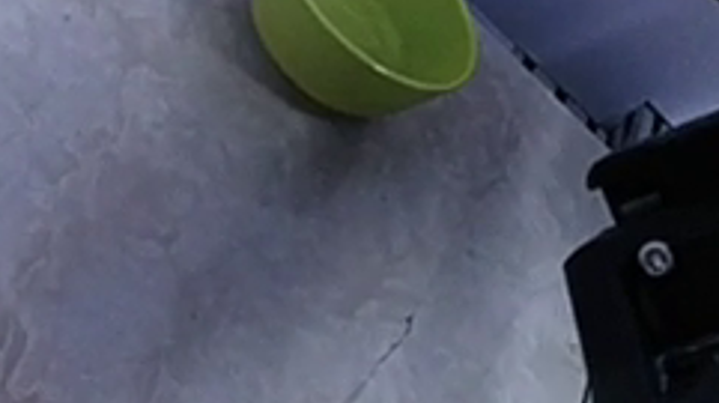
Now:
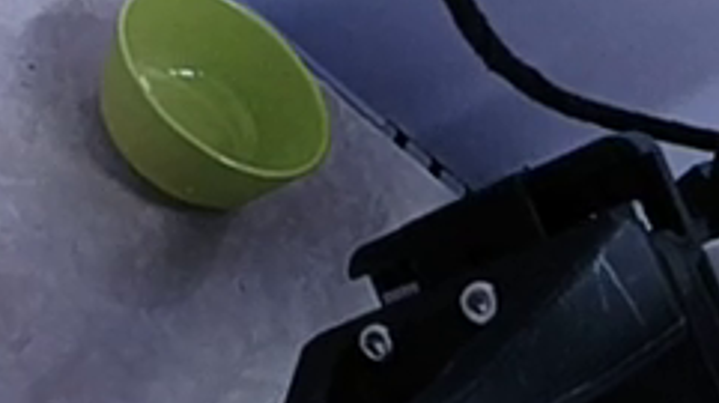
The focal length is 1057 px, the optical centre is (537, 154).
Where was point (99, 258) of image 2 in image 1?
[247, 159]
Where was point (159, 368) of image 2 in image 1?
[303, 272]
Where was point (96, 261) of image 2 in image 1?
[245, 162]
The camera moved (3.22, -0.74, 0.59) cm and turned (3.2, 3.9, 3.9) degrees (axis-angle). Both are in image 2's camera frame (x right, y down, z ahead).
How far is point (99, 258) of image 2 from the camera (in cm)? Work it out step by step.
Same point in image 1: (247, 159)
Lens distortion: too large to triangulate
Estimated depth ≈ 39.7 cm
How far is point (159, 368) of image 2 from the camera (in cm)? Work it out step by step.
Same point in image 1: (303, 272)
Lens distortion: too large to triangulate
Estimated depth ≈ 38.4 cm
